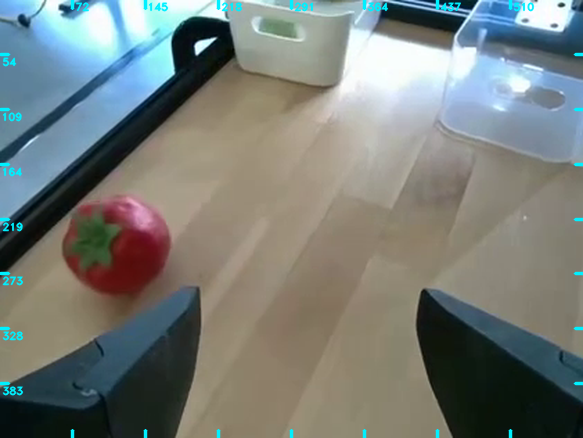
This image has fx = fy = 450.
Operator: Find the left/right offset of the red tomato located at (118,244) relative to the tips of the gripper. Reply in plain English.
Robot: That's 0.102 m left.
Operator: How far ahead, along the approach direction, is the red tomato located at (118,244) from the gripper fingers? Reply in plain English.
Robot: Around 0.175 m to go.
